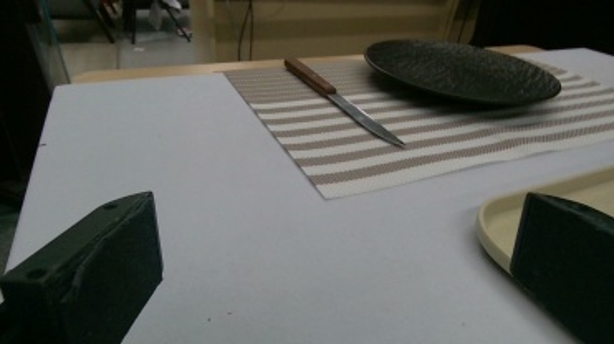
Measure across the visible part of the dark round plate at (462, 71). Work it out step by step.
Real span: about 20.2 cm
Edges: (368, 48), (554, 95)
Span in the image = sqrt((554 - 368)^2 + (95 - 48)^2) = 192 px
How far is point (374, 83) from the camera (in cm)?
40.1
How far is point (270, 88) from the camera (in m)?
0.37
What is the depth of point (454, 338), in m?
0.15
